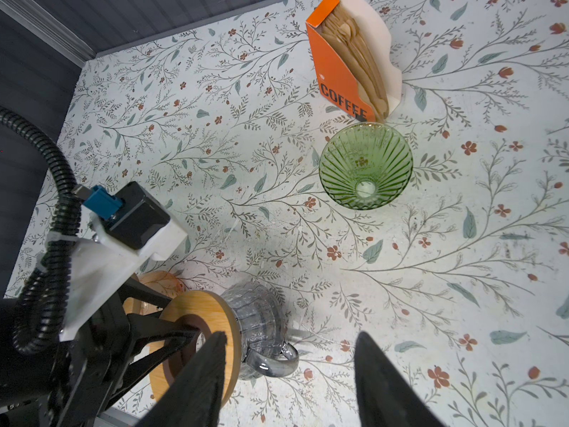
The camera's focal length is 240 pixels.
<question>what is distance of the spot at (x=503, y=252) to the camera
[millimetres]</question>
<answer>Roughly 255 millimetres</answer>
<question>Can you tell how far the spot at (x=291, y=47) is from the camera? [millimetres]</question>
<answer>Roughly 430 millimetres</answer>
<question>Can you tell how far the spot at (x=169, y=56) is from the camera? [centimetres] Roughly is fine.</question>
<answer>Roughly 55 centimetres</answer>
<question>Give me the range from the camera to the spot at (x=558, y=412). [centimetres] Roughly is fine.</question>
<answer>Roughly 22 centimetres</answer>
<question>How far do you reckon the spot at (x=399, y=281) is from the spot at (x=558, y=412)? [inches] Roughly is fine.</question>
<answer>Roughly 6 inches</answer>
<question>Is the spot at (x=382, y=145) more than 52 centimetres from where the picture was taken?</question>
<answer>Nope</answer>
